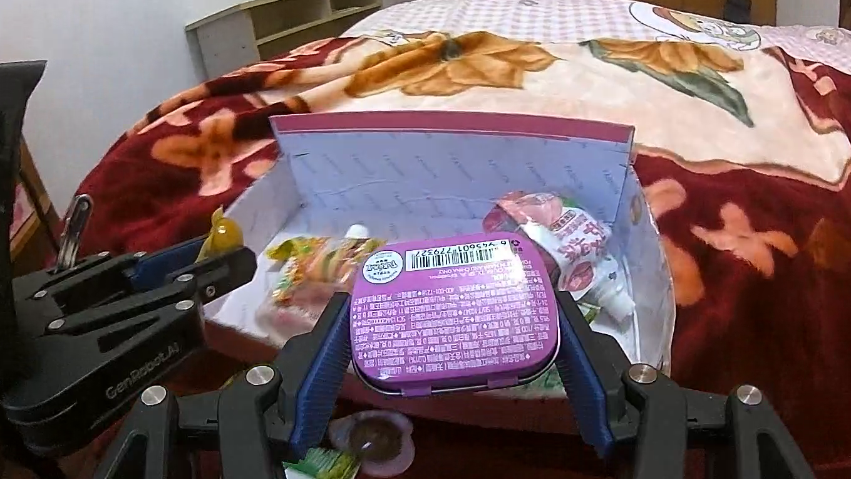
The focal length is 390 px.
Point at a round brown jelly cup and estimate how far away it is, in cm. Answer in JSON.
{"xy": [372, 442], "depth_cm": 16.7}
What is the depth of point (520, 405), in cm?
13.8
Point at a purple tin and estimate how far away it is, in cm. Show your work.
Position in the image: (453, 311)
Edge pixels: (350, 325), (556, 304)
Size in pixels = √((556 − 350)² + (325 − 304)²) = 207 px
Physical size ≈ 5.7 cm
Depth = focal length × physical size ÷ size in pixels = 390 × 5.7 ÷ 207 = 10.7 cm
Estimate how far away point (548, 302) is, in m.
0.10
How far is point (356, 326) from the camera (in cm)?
10.0
